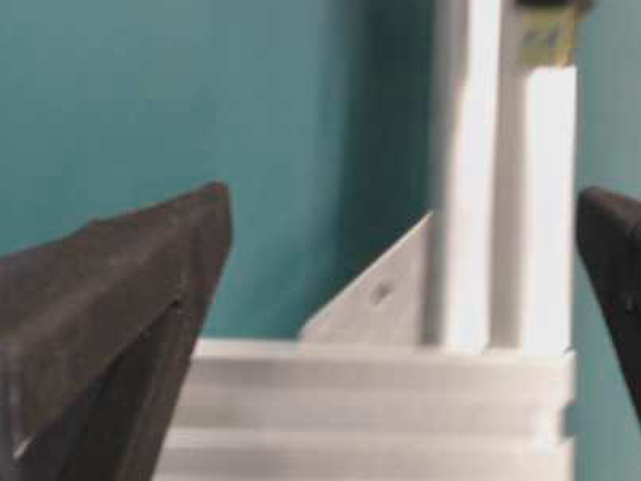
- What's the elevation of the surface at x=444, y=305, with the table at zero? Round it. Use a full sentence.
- Relative to the table, the height of the surface at x=444, y=305 is 0.03 m.
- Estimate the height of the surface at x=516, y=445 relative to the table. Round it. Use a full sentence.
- Relative to the table, the height of the surface at x=516, y=445 is 0.03 m.
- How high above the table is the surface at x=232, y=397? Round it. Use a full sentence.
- The surface at x=232, y=397 is 0.03 m above the table.
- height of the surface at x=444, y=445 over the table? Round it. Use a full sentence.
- The surface at x=444, y=445 is 0.03 m above the table.
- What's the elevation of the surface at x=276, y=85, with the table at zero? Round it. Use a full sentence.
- Relative to the table, the height of the surface at x=276, y=85 is 0.00 m.
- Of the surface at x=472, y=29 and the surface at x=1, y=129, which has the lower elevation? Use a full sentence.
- Of the surface at x=472, y=29 and the surface at x=1, y=129, the surface at x=1, y=129 is lower.
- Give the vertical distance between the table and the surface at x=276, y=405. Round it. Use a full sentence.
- The surface at x=276, y=405 is 0.03 m above the table.
